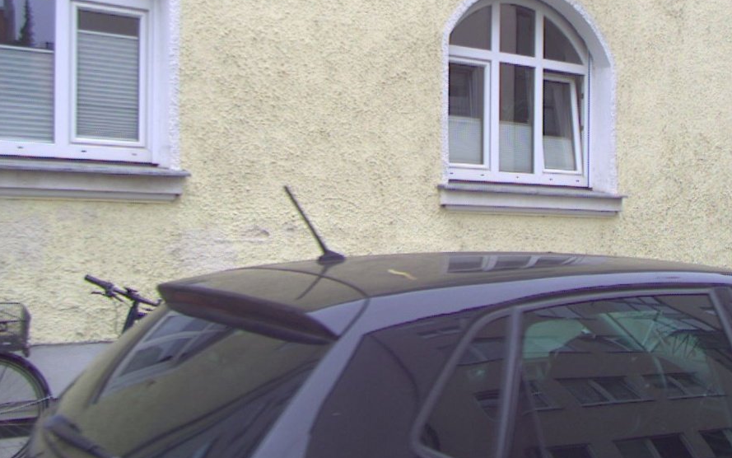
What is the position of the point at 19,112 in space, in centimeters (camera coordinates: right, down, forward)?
(-213, -69, 508)

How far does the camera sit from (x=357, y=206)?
5.89m

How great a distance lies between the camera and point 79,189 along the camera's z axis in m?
4.96

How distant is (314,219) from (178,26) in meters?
1.52

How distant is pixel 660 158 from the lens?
7.37 metres

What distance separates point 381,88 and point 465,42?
105cm

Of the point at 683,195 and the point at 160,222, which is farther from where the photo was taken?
the point at 683,195

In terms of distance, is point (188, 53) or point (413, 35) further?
point (413, 35)

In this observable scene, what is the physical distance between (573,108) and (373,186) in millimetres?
2447

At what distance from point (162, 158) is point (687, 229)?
4.89 m

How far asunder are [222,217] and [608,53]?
3781 mm

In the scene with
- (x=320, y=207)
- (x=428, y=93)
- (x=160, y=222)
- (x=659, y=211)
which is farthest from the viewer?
(x=659, y=211)

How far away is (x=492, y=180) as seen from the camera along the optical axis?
6.65m

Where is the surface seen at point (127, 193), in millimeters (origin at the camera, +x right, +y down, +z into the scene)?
(-1483, -215, 5118)

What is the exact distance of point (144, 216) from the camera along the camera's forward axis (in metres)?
5.16

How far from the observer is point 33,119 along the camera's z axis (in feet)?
16.6

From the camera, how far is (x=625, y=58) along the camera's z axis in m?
7.15

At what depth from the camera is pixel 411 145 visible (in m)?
6.10

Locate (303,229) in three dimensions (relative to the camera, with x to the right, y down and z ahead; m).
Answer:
(-0.43, 0.01, 5.67)

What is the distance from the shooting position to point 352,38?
5821 millimetres

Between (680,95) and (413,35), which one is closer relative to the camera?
(413,35)

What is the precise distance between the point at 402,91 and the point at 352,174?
0.73 meters

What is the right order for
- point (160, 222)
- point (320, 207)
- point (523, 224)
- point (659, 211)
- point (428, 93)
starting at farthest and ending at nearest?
point (659, 211), point (523, 224), point (428, 93), point (320, 207), point (160, 222)
